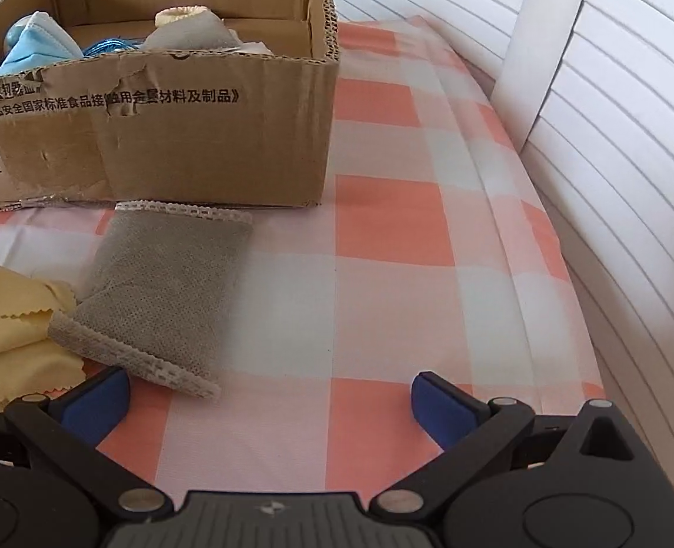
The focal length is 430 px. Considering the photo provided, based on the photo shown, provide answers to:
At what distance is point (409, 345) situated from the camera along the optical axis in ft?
0.556

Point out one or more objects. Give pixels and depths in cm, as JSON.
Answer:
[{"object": "grey woven pouch", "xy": [168, 292], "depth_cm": 16.4}]

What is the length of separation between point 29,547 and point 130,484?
0.068ft

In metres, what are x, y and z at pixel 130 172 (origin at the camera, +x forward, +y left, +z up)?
(0.175, 0.090, 0.046)

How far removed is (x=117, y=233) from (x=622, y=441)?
19.9cm

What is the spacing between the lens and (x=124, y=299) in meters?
0.157

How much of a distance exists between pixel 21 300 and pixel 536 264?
0.771 ft

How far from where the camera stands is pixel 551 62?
271 mm

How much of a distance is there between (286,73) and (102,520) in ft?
0.481

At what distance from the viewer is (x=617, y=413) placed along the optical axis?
0.260 feet

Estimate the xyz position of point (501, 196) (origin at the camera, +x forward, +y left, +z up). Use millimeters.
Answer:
(240, -97, 44)

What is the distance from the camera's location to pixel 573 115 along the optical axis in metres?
0.273

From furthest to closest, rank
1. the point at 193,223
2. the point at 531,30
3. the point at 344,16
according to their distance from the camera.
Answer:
the point at 344,16
the point at 531,30
the point at 193,223

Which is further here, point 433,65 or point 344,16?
point 344,16

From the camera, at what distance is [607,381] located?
0.295 metres

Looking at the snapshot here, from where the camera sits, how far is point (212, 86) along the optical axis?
148 millimetres

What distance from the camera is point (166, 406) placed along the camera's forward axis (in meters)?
0.142

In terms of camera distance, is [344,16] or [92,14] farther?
[344,16]
